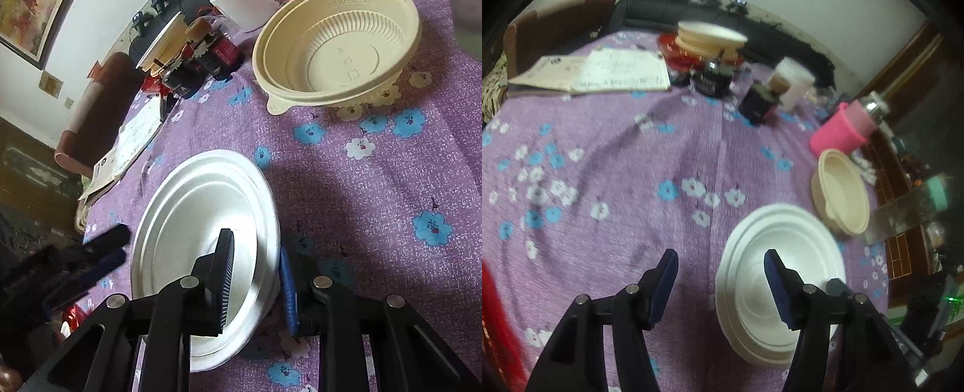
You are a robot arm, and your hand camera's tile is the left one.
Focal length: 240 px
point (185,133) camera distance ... 31.2 cm
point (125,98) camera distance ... 150.0 cm
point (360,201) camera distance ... 13.6 cm
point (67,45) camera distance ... 138.1 cm
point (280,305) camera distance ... 14.7 cm
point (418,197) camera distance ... 11.1 cm
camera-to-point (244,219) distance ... 16.2 cm
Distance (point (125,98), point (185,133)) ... 153.2 cm
